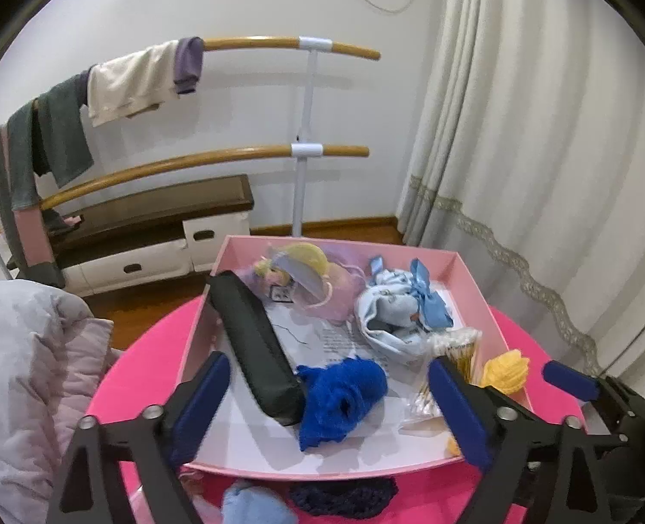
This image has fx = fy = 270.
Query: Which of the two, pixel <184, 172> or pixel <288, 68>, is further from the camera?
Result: pixel <184, 172>
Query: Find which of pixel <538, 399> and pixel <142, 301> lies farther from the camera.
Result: pixel <142, 301>
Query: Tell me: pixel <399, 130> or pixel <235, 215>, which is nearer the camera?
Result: pixel <235, 215>
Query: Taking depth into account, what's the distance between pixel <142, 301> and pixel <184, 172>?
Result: 69.1 cm
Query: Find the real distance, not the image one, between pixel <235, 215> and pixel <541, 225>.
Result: 125.0 cm
